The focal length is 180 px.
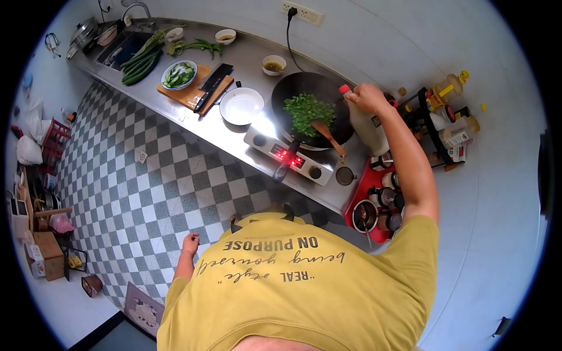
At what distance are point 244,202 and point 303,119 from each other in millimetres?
913

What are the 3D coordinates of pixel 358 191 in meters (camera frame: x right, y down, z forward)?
(0.327, 0.066, 0.688)

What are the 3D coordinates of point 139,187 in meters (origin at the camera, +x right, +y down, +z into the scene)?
(-1.225, 0.104, 1.240)

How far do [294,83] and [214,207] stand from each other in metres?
1.090

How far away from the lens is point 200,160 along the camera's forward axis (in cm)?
137.5

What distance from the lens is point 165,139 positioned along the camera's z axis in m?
1.347

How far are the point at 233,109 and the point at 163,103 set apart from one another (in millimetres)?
352

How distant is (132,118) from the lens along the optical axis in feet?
4.397

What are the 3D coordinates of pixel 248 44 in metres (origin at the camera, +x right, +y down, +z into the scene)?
(-0.163, -0.719, 0.788)

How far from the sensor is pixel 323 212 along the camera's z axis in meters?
1.367

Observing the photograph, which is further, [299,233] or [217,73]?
[217,73]

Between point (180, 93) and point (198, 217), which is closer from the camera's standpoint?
point (180, 93)

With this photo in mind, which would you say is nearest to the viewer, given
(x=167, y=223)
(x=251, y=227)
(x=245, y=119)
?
(x=251, y=227)

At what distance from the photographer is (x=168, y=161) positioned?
52.48 inches

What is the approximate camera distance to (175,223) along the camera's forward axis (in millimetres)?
1273

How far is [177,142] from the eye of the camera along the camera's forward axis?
1355mm

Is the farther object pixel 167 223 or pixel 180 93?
pixel 167 223

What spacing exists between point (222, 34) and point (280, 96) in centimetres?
56.7

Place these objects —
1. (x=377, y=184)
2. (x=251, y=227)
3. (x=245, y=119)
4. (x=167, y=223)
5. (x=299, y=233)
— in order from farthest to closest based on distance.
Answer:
(x=167, y=223) > (x=377, y=184) > (x=245, y=119) > (x=251, y=227) > (x=299, y=233)

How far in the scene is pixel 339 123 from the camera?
66.9cm

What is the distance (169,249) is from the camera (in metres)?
1.234

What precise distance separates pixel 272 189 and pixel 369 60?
1.103 m

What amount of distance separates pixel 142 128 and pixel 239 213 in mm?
1238
